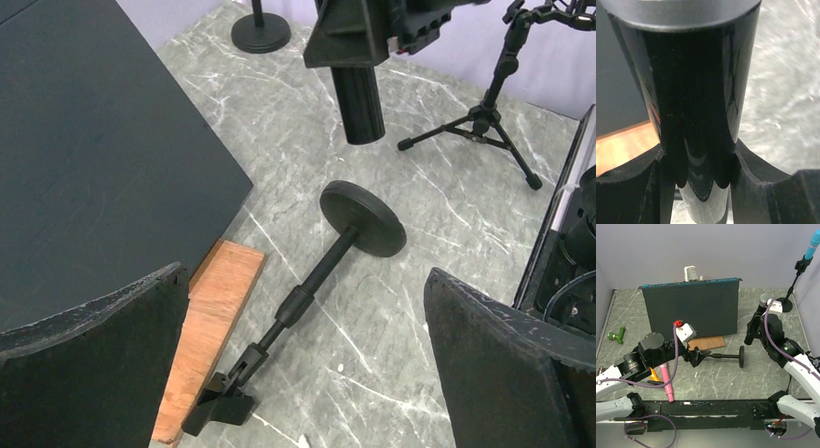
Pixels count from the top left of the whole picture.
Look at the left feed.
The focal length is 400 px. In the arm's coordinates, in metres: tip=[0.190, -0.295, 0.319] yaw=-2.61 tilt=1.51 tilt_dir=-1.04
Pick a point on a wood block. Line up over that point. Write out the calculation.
Wood block: pixel (212, 313)
Spot straight below the gripper: (318, 424)
Gap right in the image ≈ -0.118 m
Gap up in the image ≈ 0.108 m
Image right, in the arm's axes = (cos(yaw), sin(yaw)) = (cos(-2.61), sin(-2.61)) = (-0.862, -0.507)
Image up, in the arm's axes = (-sin(yaw), cos(yaw)) = (0.507, -0.862)
Move = gap right × image right + gap up × image up = -0.118 × (-0.862, -0.507) + 0.108 × (0.507, -0.862) = (0.156, -0.033) m
Goal = tip + move = (0.190, -0.295) + (0.156, -0.033) = (0.346, -0.328) m
Length of the move = √(0.156² + (-0.033)²) = 0.159 m
Lined up before moving (within 0.02 m)? 0.159 ≥ 0.02, so no
